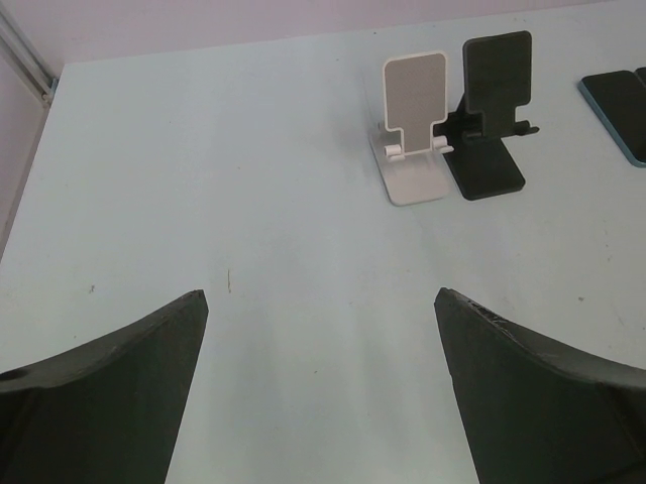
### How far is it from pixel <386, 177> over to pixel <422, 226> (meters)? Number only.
0.069

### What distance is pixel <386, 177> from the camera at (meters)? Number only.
0.436

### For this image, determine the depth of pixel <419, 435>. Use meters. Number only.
0.315

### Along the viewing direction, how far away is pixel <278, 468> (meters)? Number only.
0.306

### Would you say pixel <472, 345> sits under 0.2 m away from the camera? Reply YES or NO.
YES.

